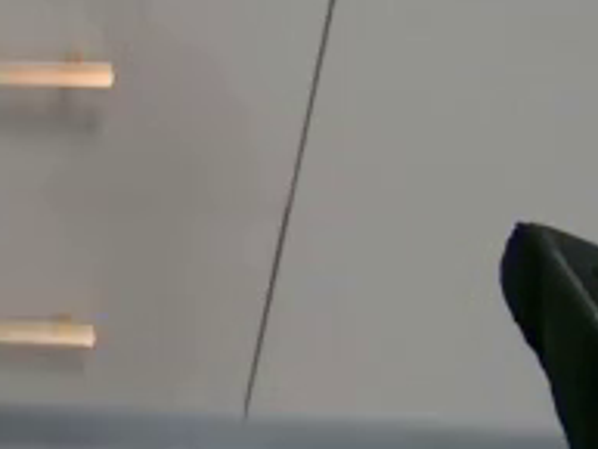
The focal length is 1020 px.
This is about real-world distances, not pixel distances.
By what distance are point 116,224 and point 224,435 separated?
289 mm

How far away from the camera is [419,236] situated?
0.78 meters

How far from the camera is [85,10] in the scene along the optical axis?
61.8 centimetres

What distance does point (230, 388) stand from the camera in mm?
855

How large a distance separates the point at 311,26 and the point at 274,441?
434 mm

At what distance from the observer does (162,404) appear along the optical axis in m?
0.85

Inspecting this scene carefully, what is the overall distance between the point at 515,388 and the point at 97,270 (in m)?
0.38

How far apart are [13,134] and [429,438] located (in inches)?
19.93

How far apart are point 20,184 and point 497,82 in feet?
1.06

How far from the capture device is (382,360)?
2.833 feet

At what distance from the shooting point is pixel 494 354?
87.9 centimetres

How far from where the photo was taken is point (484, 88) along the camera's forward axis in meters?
0.70

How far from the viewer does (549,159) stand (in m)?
0.75

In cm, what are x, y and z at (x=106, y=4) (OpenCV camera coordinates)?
(-11.8, -13.5, 61.9)

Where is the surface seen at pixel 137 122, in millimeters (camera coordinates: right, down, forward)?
(-108, -68, 675)

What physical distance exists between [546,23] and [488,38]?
3.5 centimetres

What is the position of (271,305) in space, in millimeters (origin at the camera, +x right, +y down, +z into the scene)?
(-24, 64, 802)

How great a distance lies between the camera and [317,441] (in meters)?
0.95
